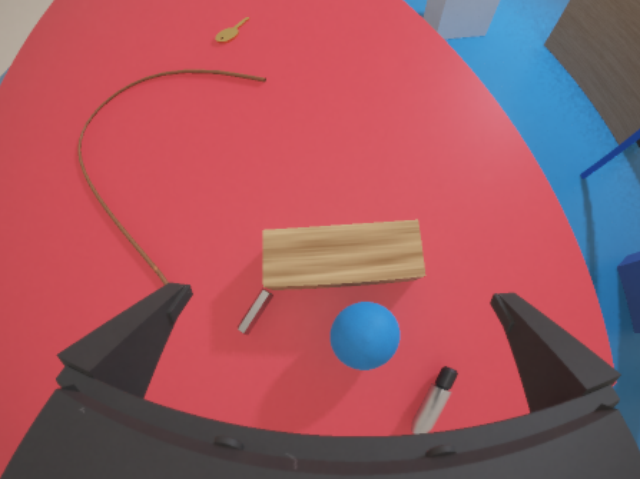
- Forward distance along the approach axis, fingertips to the ball at pixel (364,335) in centimeters? Round it.
- 3 cm
- Where does the plug at pixel (434,401) sit relative to the end effector, in its frame, along all three axes in centimeters? Round it.
- 6 cm to the right / 10 cm down / 2 cm forward
- teleop check: sideways distance from claw to the key at pixel (229,33) in centimeters? Round it.
- 13 cm to the left
- What 3D move, in the hand's own frame, puts the fingertips on the driver bit at pixel (255,312) in centimeters? Round it.
- 5 cm to the left / 6 cm down / 6 cm forward
- Tell me how much farther the gripper must advance to line up with the key at pixel (229,33). I need it in centimeters. Round it.
- 25 cm
- Looking at this photo, what's the depth of the block at pixel (342,255) in centimeters? Round it.
- 16 cm
